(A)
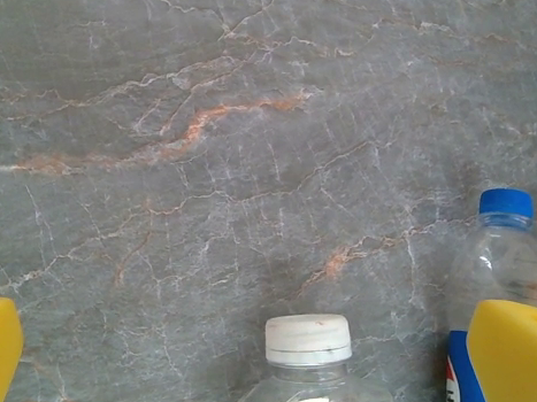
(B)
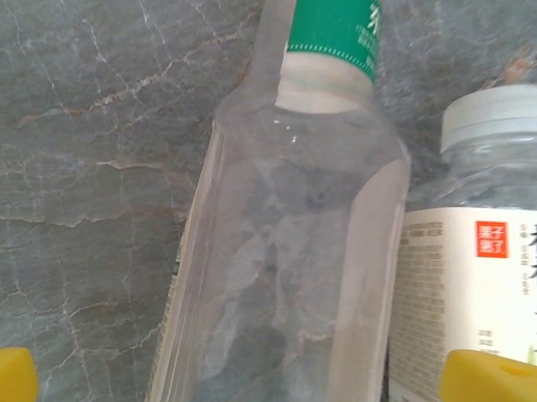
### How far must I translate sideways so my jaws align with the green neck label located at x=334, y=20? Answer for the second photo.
Right: 1.1 in

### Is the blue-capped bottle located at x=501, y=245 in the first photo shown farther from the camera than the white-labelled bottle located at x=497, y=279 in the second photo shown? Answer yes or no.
Yes

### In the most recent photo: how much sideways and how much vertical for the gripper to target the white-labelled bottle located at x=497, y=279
Right: 3.0 in and up: 0.1 in

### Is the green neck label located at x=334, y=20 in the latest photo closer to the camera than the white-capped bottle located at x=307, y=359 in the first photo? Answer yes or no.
Yes

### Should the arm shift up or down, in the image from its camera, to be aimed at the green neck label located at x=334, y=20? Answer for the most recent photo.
Up

